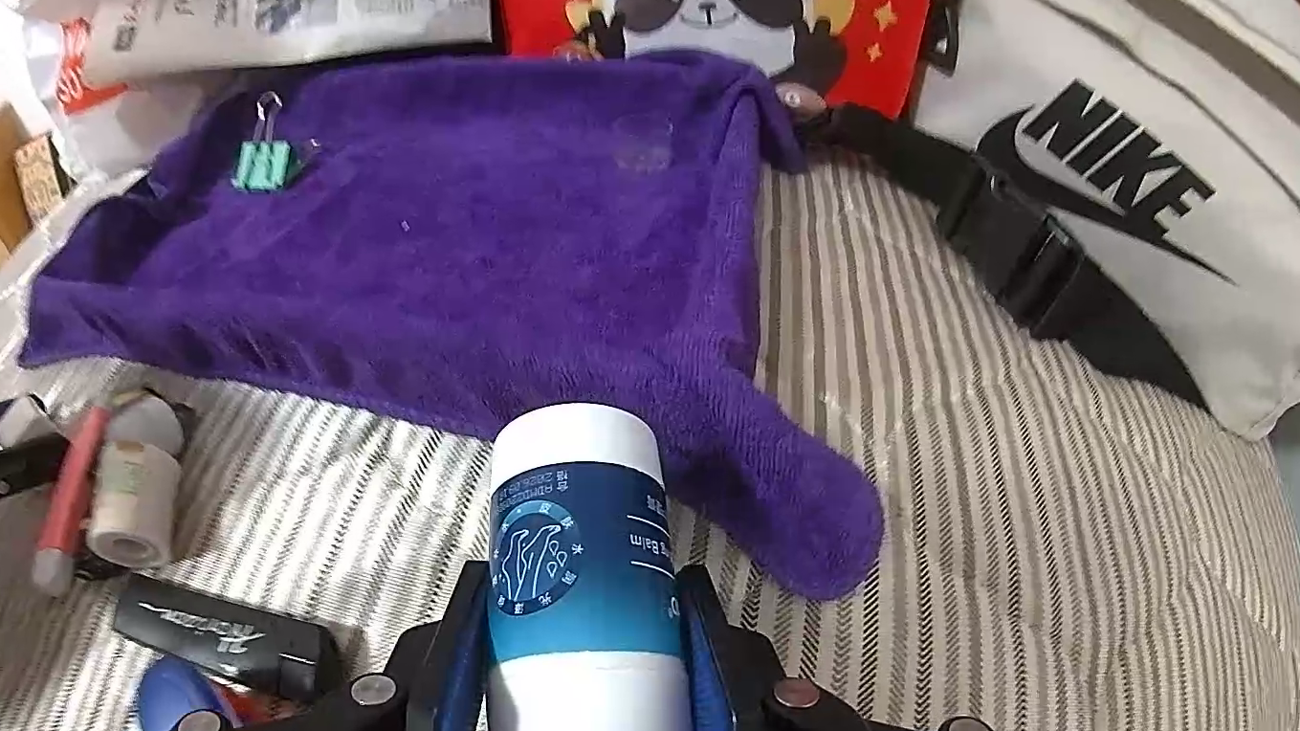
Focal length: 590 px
The real-world width of the blue printed label at 581,563 is close to 3 centimeters.
The blue printed label at 581,563 appears at a camera distance of 9 centimeters.
